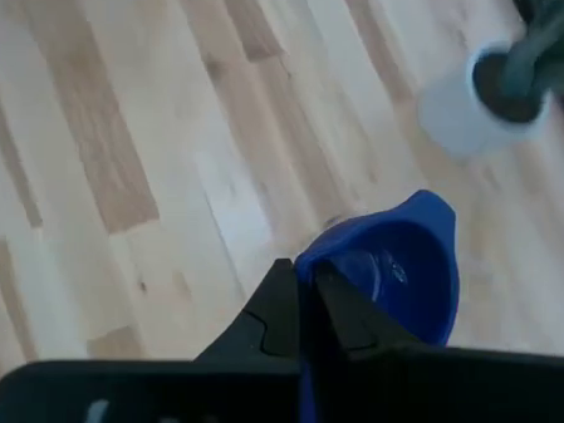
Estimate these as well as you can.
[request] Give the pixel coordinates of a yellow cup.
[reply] Not in view
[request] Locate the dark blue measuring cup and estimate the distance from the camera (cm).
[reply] (397,273), 13.3 centimetres
